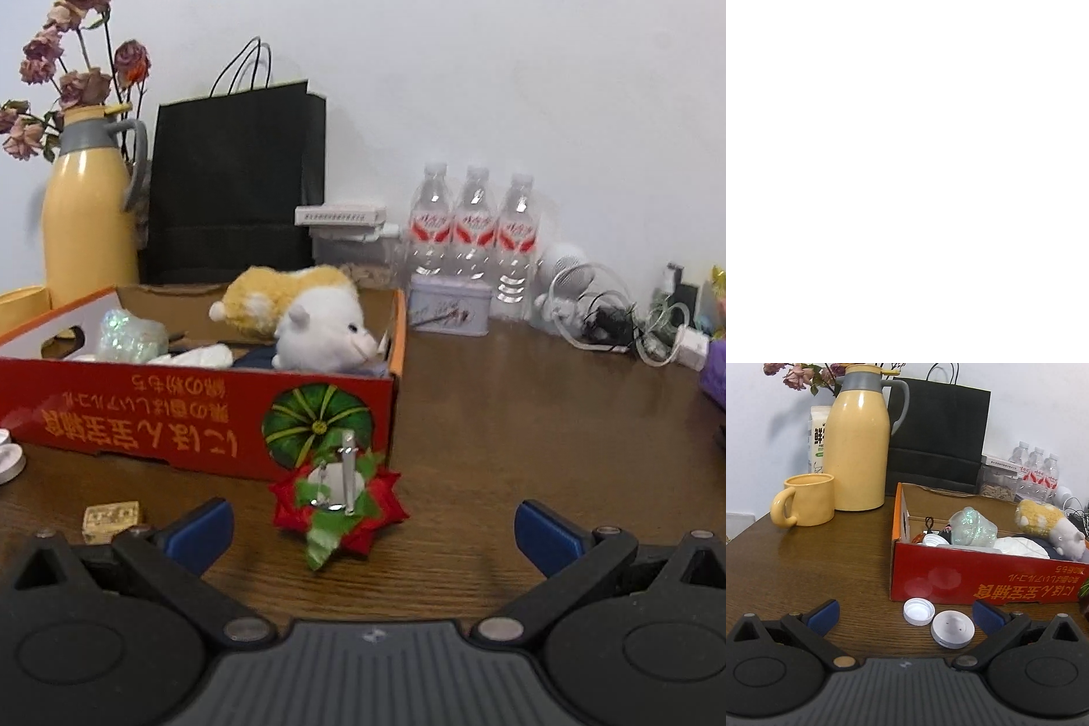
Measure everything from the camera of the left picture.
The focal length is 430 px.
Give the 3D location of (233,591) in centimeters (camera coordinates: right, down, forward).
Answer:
(-5.7, 9.7, 16.2)

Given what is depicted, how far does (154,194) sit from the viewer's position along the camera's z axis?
1.855 feet

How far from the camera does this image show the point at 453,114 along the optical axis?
562 mm

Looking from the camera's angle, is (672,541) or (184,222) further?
(184,222)

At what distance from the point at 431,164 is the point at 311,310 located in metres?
0.421

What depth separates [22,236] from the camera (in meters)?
0.731

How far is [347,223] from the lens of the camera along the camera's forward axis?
1.629 feet

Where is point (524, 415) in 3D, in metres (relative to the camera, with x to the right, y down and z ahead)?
(0.131, 0.042, 0.333)

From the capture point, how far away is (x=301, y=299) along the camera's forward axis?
0.865 feet

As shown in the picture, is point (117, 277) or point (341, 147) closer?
point (117, 277)

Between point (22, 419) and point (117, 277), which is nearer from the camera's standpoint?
point (22, 419)

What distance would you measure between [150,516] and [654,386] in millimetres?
500

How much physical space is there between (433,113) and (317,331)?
1.617 feet

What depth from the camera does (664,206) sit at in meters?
0.543

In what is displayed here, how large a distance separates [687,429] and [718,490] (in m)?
0.102

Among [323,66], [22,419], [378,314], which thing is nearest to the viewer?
[22,419]

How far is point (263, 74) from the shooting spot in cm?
57.4

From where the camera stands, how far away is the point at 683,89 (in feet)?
1.509

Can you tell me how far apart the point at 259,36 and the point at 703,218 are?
793 mm

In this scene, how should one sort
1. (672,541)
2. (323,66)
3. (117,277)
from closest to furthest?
1. (672,541)
2. (117,277)
3. (323,66)

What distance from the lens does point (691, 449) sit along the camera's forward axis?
284 mm

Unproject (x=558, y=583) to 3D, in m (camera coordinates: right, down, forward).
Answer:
(0.035, 0.039, 0.064)

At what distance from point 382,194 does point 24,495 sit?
592 millimetres
